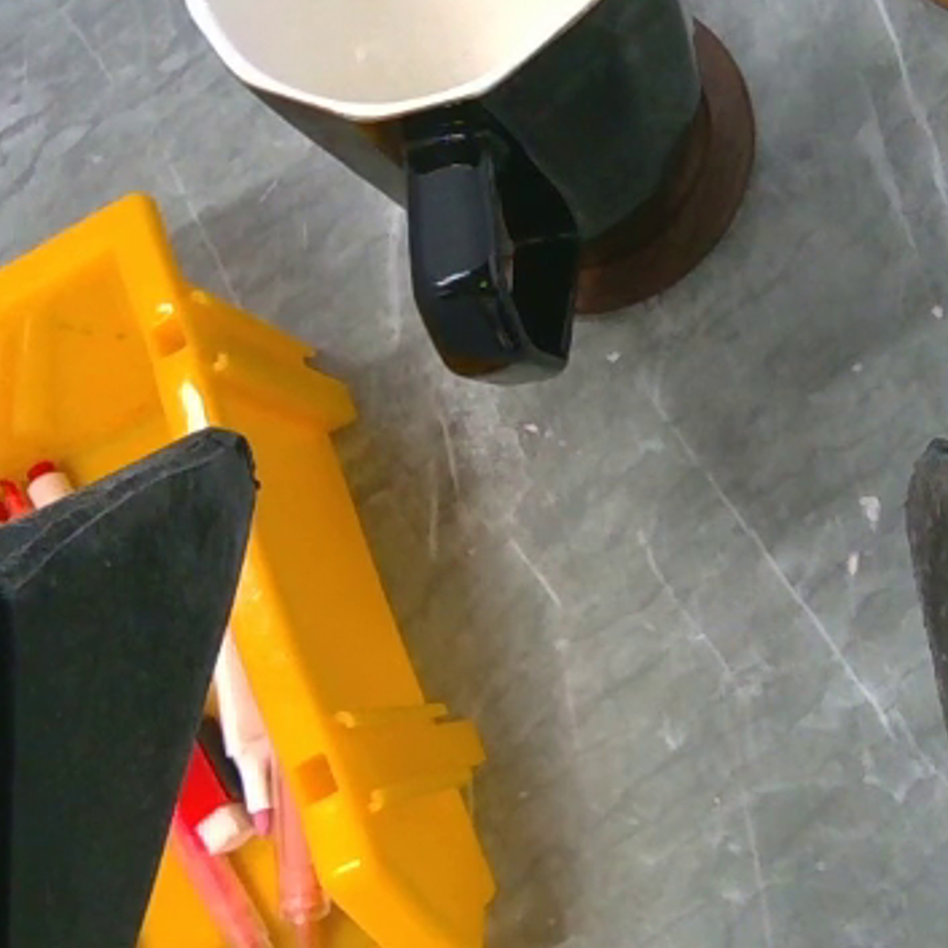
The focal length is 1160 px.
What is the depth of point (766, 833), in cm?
25.1
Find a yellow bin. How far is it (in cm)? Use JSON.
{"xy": [81, 361], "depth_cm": 26.7}
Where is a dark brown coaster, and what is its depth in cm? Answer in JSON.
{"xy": [651, 253], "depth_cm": 28.4}
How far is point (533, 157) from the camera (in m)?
0.208
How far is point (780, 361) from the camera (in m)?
0.279
